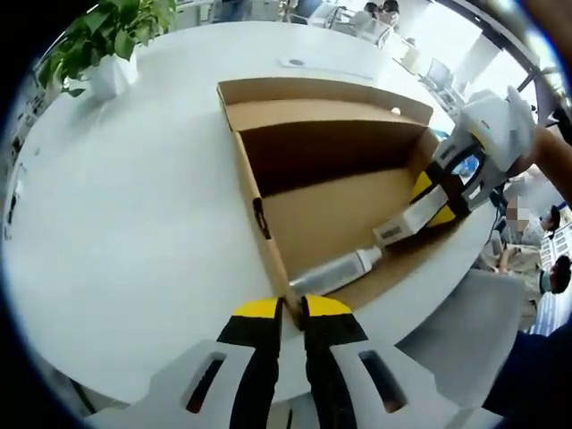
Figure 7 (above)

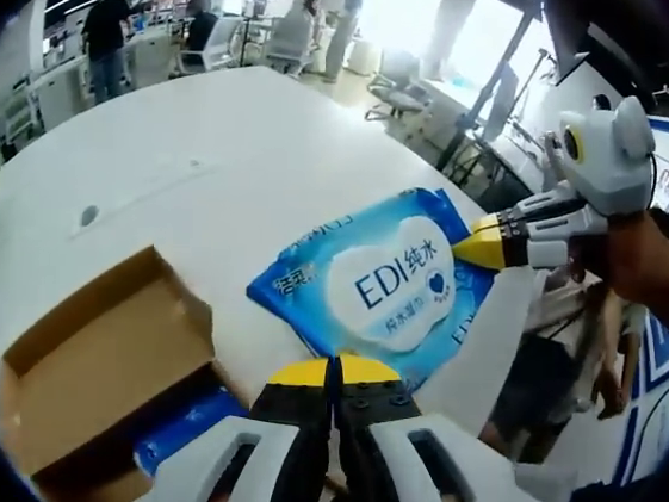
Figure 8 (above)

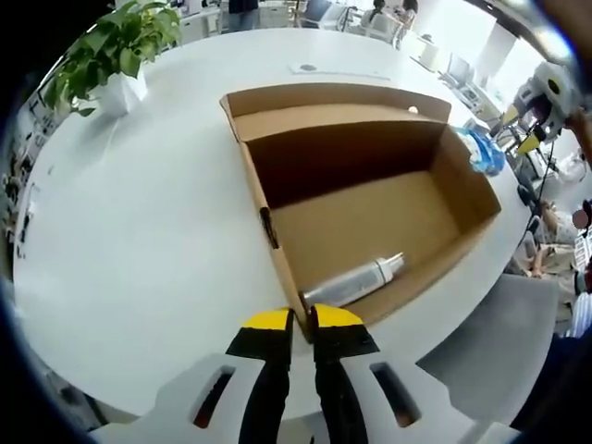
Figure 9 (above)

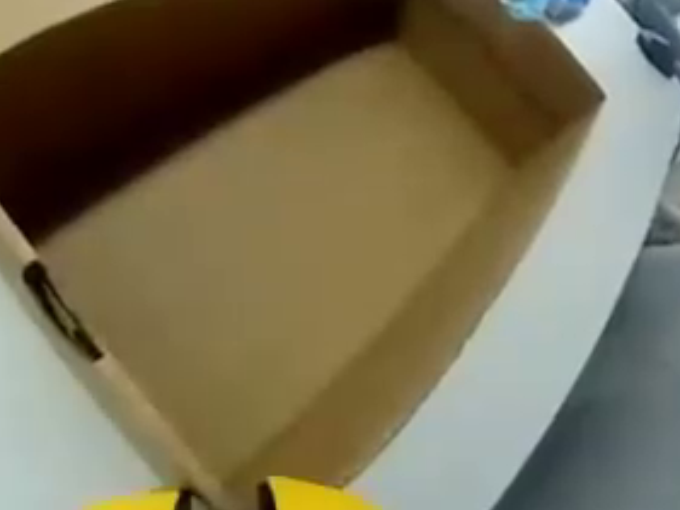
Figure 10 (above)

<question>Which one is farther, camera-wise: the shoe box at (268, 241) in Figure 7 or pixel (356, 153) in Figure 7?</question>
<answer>Pixel (356, 153) in Figure 7.</answer>
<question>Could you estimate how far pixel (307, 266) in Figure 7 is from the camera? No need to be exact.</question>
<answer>Approx. 195 mm.</answer>
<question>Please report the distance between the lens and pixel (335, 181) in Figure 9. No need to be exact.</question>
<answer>Approx. 239 mm.</answer>
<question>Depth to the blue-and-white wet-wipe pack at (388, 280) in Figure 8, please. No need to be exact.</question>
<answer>Approx. 146 mm.</answer>
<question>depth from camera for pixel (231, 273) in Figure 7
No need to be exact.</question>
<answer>Approx. 180 mm.</answer>
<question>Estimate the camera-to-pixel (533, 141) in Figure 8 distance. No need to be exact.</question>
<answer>Approx. 1023 mm.</answer>
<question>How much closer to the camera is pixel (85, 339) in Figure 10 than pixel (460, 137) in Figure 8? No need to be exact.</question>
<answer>625 mm.</answer>
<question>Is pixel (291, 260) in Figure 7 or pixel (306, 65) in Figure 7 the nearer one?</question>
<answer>Pixel (291, 260) in Figure 7.</answer>
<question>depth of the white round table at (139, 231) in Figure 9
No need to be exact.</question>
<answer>Approx. 187 mm.</answer>
